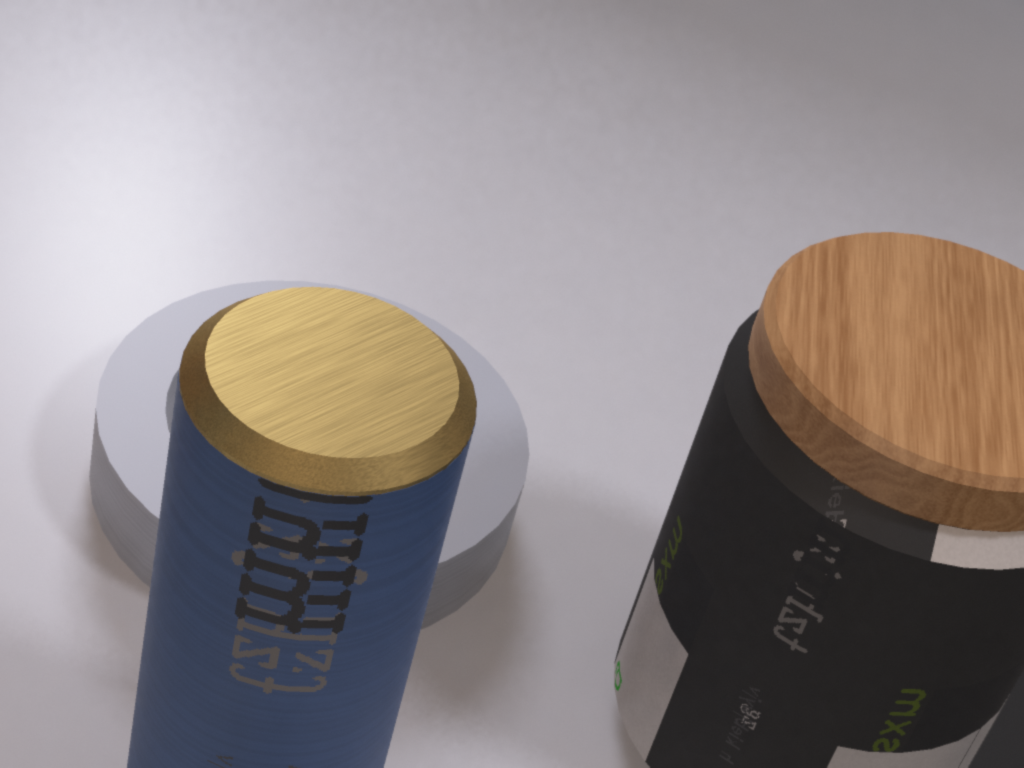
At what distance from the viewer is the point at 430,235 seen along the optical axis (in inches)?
23.91

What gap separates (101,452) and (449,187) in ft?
0.612

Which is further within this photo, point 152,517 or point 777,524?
point 152,517

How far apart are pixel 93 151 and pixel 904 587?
31.5 centimetres

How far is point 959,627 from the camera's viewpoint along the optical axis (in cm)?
40.1

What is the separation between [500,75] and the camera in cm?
68.5

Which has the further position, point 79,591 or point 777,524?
point 79,591

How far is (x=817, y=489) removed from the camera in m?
0.393

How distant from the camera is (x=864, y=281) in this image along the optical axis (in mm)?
420

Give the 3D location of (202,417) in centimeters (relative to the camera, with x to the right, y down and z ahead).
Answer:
(-5.3, 0.6, 33.5)

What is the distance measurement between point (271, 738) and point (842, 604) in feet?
0.388

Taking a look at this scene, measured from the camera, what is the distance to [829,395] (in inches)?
15.28

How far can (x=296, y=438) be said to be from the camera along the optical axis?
0.332 metres

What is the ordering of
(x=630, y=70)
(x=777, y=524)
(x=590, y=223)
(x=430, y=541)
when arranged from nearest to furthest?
(x=430, y=541)
(x=777, y=524)
(x=590, y=223)
(x=630, y=70)

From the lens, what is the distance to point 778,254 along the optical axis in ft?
2.095

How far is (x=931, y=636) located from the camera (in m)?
0.402

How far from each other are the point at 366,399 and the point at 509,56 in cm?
37.3

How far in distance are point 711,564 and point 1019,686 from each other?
1340mm

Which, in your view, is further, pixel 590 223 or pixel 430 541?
pixel 590 223

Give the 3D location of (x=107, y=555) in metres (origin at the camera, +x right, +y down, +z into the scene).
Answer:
(-0.099, 0.042, 0.483)

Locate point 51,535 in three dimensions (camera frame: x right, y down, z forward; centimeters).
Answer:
(-11.3, 3.7, 48.4)

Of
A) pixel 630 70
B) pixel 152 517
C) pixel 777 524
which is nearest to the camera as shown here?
pixel 777 524

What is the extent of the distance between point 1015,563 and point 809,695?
2.15 inches
